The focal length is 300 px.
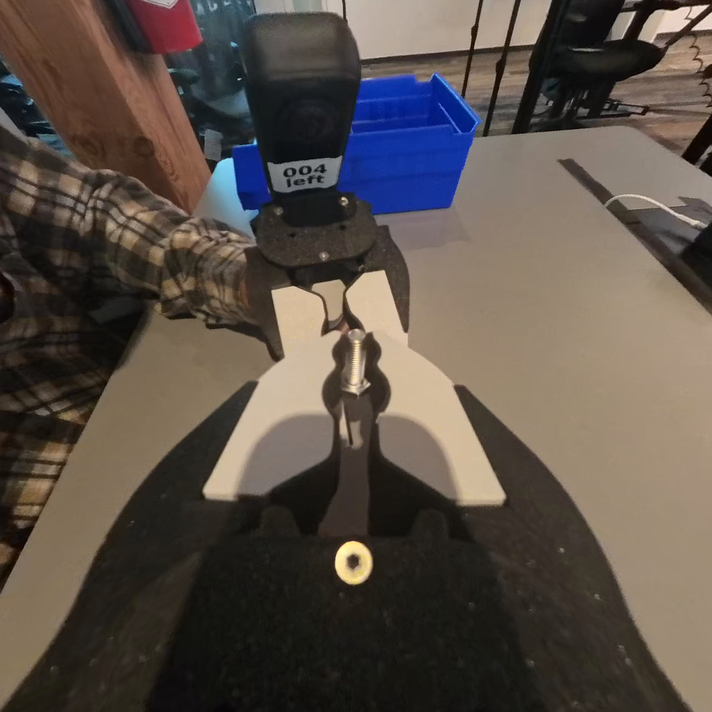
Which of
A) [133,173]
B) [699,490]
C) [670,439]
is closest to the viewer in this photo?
[699,490]

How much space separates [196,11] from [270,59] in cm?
293.5

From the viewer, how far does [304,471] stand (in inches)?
2.65

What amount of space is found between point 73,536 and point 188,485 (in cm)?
24.0

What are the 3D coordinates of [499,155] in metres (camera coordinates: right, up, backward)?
(0.243, 0.339, -0.505)

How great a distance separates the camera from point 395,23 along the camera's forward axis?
3.485 m

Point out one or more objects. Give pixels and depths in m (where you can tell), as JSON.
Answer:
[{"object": "blue bin", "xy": [404, 154], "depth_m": 0.350}, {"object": "white cable", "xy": [672, 212]}, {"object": "bolt", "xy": [356, 358], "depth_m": 0.137}]

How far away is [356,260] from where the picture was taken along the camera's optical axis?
0.184m

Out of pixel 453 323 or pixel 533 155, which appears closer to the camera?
pixel 453 323

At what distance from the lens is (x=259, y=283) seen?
171mm

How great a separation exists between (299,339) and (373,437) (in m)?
0.096

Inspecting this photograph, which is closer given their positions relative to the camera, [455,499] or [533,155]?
[455,499]

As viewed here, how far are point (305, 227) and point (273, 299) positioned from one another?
0.162 ft

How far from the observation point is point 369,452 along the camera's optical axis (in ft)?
0.761

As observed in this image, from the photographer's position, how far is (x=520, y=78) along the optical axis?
3.136 meters

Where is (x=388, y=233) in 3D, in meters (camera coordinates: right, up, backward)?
(0.020, 0.077, -0.188)

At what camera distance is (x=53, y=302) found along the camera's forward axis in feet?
0.985

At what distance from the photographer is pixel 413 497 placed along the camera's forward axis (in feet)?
0.215
